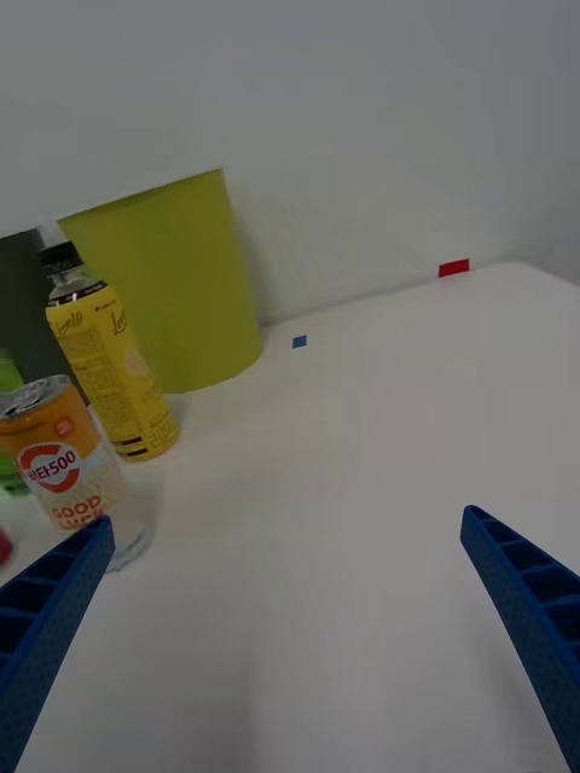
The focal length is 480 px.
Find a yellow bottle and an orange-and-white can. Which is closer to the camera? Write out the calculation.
Yellow bottle: pixel (91, 326), depth ≈ 40.0 cm
Orange-and-white can: pixel (48, 433), depth ≈ 28.3 cm
Comparison: 28.3 < 40.0
Closer: orange-and-white can
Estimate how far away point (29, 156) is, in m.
0.619
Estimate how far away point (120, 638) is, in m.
0.279
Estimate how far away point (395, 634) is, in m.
0.235
